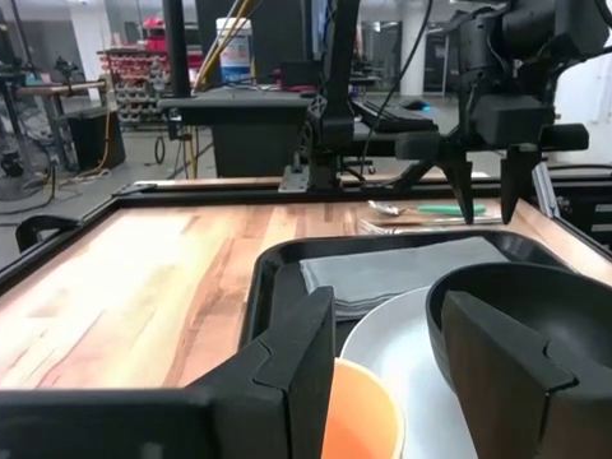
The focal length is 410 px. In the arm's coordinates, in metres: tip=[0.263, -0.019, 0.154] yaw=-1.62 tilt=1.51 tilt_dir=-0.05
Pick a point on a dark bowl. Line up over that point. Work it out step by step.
Dark bowl: at (561, 304)
Spot straight below the gripper: below the picture
Gap right in the picture ≈ 0.160 m
Gap up in the picture ≈ 0.190 m
Picture right, in the arm's axes = (cos(yaw), sin(yaw)) = (cos(-1.62), sin(-1.62)) = (-0.049, -0.999)
Picture up, in the arm's axes = (-sin(yaw), cos(yaw)) = (0.999, -0.049)
Move = gap right × picture right + gap up × picture up = 0.160 × (-0.049, -0.999) + 0.190 × (0.999, -0.049) = (0.182, -0.169) m
Goal = tip + move = (0.263, -0.019) + (0.182, -0.169) = (0.445, -0.188) m
Distance to move = √(0.182² + (-0.169)²) = 0.248 m
Lined up before moving (within 0.02 m)? 0.248 ≥ 0.02, so no
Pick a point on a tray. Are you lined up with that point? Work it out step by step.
Tray: at (278, 286)
Spot straight below the gripper: below the picture
Gap right in the picture ≈ -0.096 m
Gap up in the picture ≈ 0.326 m
Picture right, in the arm's axes = (cos(yaw), sin(yaw)) = (cos(-1.62), sin(-1.62)) = (-0.049, -0.999)
Picture up, in the arm's axes = (-sin(yaw), cos(yaw)) = (0.999, -0.049)
Move = gap right × picture right + gap up × picture up = -0.096 × (-0.049, -0.999) + 0.326 × (0.999, -0.049) = (0.330, 0.080) m
Goal = tip + move = (0.263, -0.019) + (0.330, 0.080) = (0.593, 0.061) m
Distance to move = √(0.330² + 0.080²) = 0.340 m
Lined up (within 0.02 m)? 0.340 ≥ 0.02, so no
